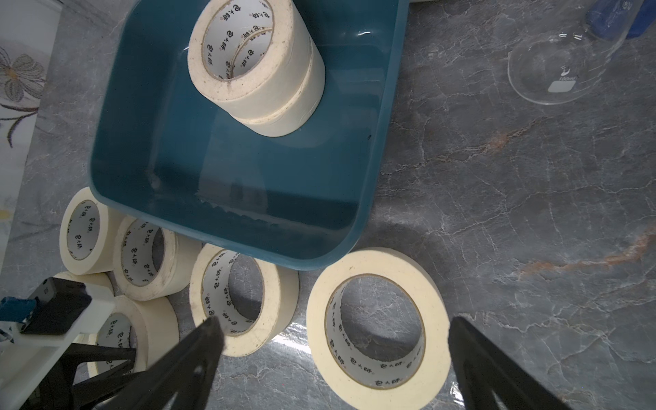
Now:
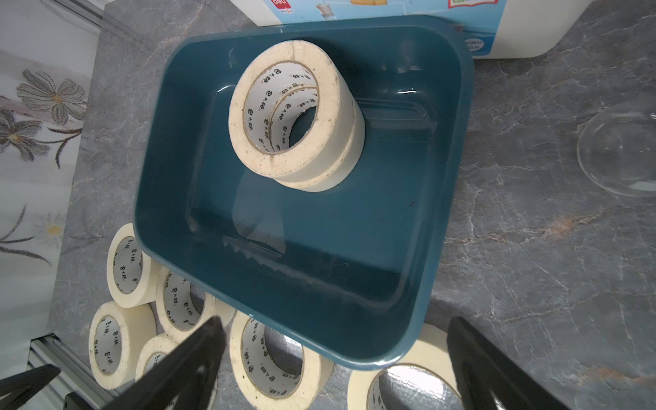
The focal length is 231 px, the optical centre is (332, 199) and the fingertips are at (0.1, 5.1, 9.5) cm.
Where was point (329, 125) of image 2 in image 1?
[283, 46]
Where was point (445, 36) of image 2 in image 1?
out of view
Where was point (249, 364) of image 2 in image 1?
[209, 309]
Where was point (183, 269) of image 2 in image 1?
[146, 212]
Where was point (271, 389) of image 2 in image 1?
[232, 330]
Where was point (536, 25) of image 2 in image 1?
out of view
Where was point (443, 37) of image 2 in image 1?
out of view
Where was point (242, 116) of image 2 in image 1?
[201, 50]
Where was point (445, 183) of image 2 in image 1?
[384, 96]
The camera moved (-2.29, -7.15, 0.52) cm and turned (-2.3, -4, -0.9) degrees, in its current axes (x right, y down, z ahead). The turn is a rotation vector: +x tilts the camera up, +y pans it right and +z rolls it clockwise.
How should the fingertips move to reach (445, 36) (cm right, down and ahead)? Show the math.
Same point in image 1: out of view, so can't triangulate
Estimated depth ~ 15.9 cm
Right of the camera ~ 7.8 cm
Down from the camera ~ -10.4 cm
From the fingertips = (right, down, depth) - fingertips = (7.8, -10.4, 15.9) - (0.1, 5.1, 9.5) = (7.7, -15.5, 6.4) cm
Between the fingers? no
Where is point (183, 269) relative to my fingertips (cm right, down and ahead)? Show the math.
Same point in image 1: (146, 212)
Lens distortion: small
Without the rotation = (146, 212) rotated by (2.3, 4, 0.9) degrees = (171, 200)
Shift in y = 200 - 269 = -69 px
Pixels from centre = 200 - 199 = 1 px
Depth = (focal length * move down - pixels from centre * move ahead) / shift = (231 * (-7.15) - 1 * 0.52) / (-69) = (-1651.65 - 0.52) / (-69) = -1652.17 / (-69) = 23.9 cm
Right of the camera ~ -15.5 cm
Down from the camera ~ 6.7 cm
From the fingertips = (right, down, depth) - fingertips = (-15.5, 6.7, 23.9) - (0.1, 5.1, 9.5) = (-15.6, 1.6, 14.4) cm
Between the fingers? no
